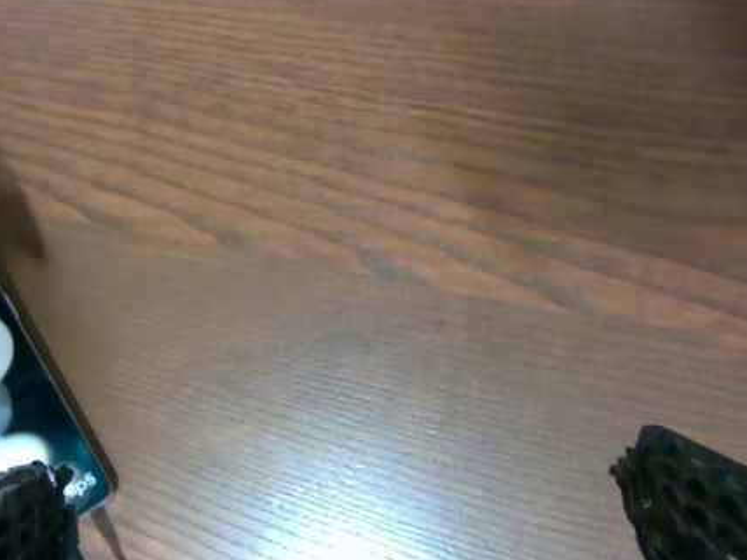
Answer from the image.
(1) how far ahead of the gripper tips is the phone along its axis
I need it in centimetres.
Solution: Looks like 19.3 cm.
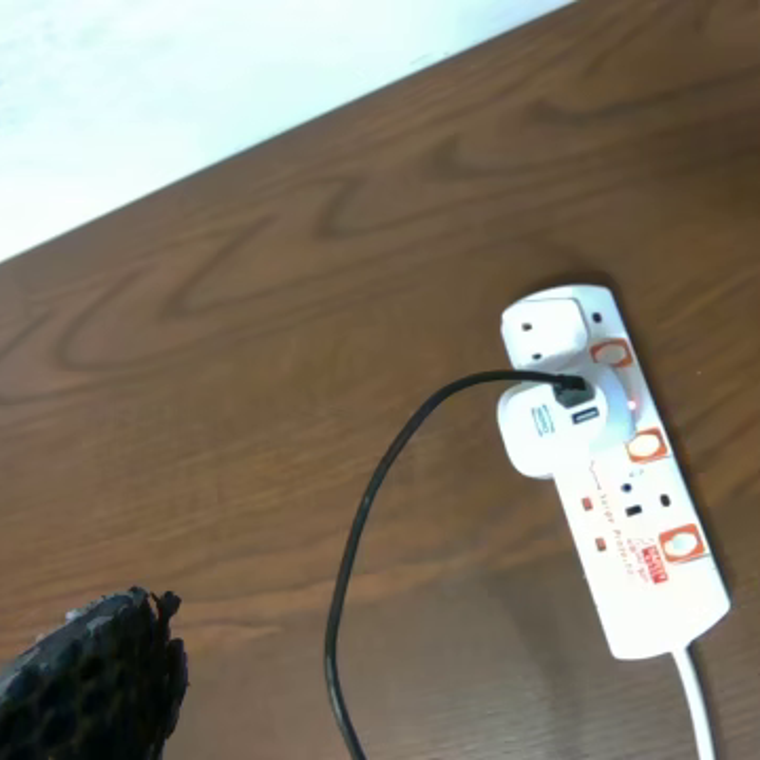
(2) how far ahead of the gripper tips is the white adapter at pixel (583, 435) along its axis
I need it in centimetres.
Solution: Looks like 23.2 cm.
